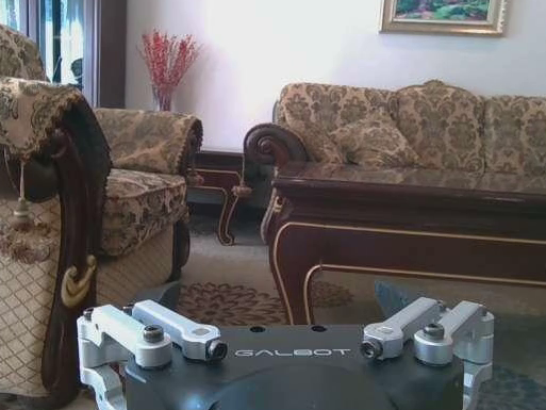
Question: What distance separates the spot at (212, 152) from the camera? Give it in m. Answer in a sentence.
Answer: The distance between the camera and the spot at (212, 152) comes out to 2.20 meters.

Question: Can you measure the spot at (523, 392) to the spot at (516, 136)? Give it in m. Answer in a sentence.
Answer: Measured point to point, the spot at (523, 392) and the spot at (516, 136) are 1.91 meters apart.

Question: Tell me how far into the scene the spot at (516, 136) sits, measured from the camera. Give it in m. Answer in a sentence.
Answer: Along the camera's viewing axis, the spot at (516, 136) is 2.56 meters out.

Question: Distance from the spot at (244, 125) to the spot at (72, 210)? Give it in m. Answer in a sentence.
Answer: Between the spot at (72, 210) and the spot at (244, 125), the distance is 2.23 meters.

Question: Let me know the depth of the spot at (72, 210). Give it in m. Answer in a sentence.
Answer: In this image, the depth of the spot at (72, 210) is roughly 0.84 meters.

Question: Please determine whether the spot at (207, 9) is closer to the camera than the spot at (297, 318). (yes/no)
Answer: No.

